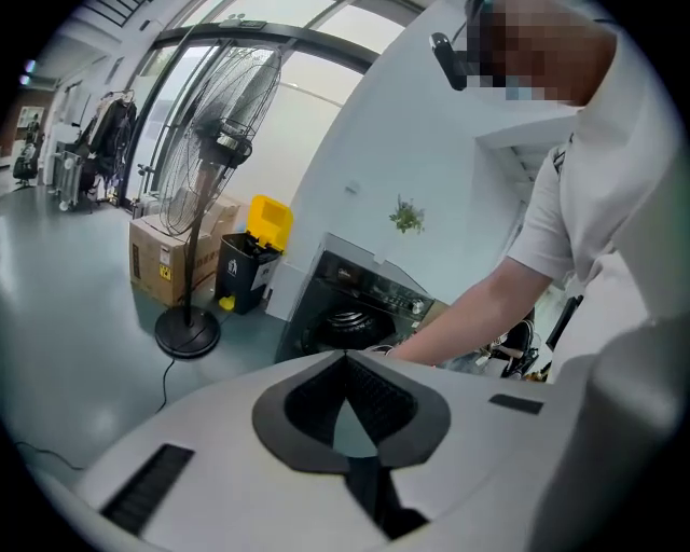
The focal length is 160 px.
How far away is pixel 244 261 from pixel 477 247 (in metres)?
2.134

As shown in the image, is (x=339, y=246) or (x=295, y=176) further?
(x=295, y=176)

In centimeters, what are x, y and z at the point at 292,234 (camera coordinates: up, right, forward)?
(30.7, -39.1, 120.7)

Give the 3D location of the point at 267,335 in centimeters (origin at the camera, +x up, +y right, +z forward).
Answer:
(-45.7, -55.8, 110.1)

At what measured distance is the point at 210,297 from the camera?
3.526 feet

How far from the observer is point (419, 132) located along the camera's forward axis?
39.96 inches

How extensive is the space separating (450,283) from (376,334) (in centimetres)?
124.1

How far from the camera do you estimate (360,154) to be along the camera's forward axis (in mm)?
1065

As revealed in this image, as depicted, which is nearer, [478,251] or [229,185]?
[229,185]

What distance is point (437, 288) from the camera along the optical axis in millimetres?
1567

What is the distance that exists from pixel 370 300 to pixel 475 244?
5.110 ft

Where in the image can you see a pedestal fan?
[205, 162]

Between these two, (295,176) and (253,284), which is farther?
(295,176)

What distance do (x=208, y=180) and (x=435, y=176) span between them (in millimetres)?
1541

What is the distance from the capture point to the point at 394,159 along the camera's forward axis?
109.0 centimetres

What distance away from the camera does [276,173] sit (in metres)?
1.256

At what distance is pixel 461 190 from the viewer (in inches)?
47.46

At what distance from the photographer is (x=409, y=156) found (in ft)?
3.566
